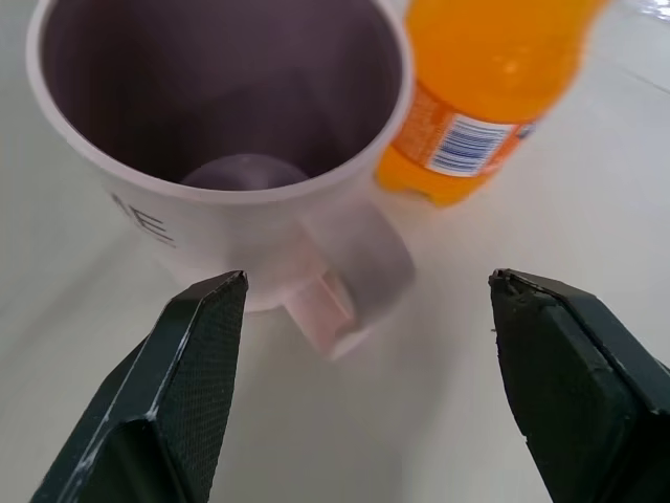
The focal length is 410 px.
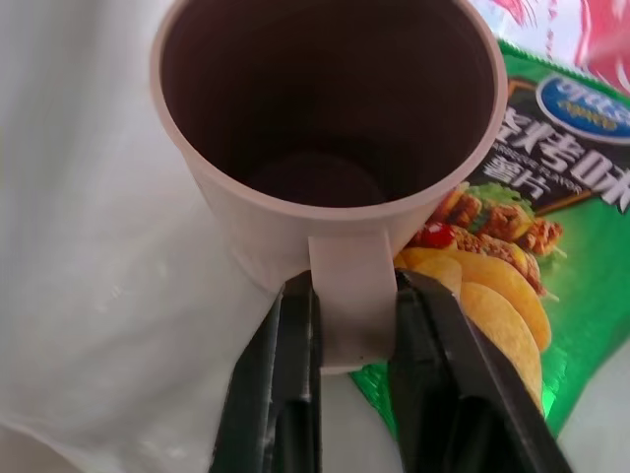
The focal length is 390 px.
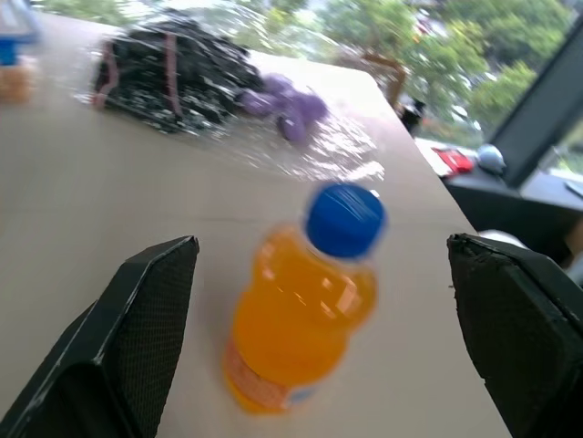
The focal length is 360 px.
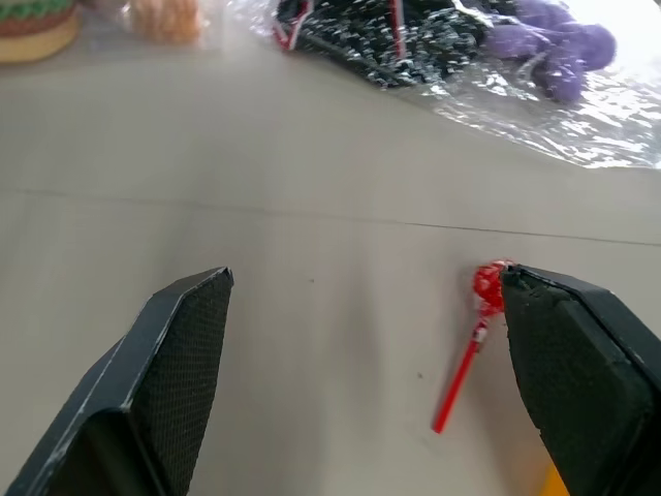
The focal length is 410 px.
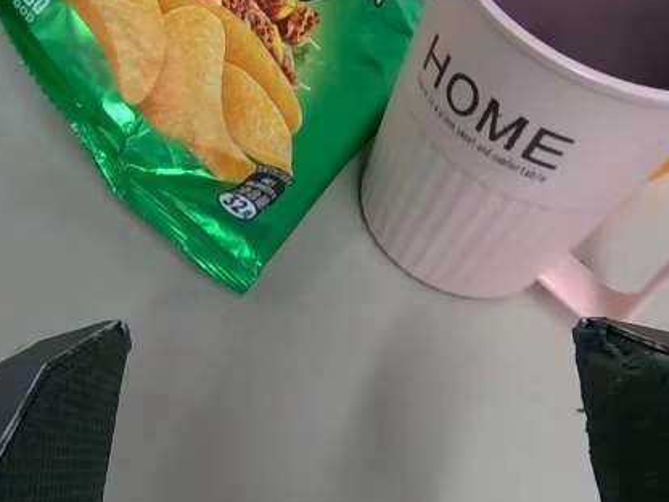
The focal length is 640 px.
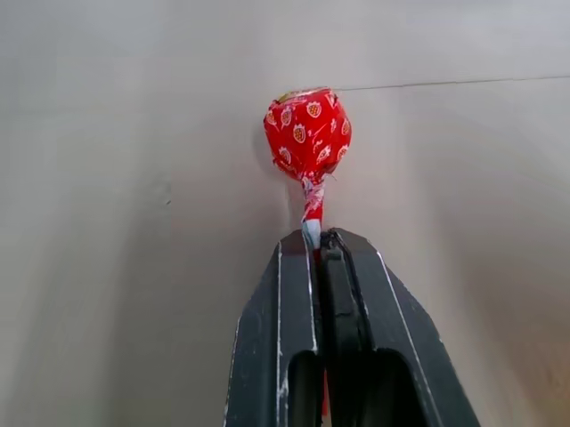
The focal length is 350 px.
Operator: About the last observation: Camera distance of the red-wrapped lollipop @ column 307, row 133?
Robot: 10.8 centimeters
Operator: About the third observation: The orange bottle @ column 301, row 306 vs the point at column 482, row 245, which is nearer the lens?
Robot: the point at column 482, row 245
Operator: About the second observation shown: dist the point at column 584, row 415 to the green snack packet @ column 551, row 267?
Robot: 5.1 centimeters
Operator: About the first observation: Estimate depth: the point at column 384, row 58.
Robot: 10.4 centimeters
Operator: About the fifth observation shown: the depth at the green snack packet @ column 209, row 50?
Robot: 20.5 centimeters
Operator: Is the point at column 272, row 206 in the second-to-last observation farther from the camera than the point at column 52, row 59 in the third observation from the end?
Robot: no
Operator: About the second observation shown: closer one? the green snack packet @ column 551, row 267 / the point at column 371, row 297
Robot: the point at column 371, row 297
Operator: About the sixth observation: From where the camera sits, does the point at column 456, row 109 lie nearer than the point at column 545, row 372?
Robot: no
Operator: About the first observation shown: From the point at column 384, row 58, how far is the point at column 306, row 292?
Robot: 7.4 centimeters
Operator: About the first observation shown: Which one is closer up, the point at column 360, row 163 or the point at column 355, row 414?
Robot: the point at column 360, row 163
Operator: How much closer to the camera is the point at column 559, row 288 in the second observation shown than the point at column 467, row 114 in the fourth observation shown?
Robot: 12.7 centimeters
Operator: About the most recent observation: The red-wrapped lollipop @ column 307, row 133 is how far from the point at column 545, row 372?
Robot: 9.0 centimeters
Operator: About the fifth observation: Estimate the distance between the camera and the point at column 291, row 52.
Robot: 22.0 centimeters
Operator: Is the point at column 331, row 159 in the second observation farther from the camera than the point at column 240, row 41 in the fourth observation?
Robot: no
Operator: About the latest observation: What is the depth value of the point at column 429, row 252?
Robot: 10.9 centimeters
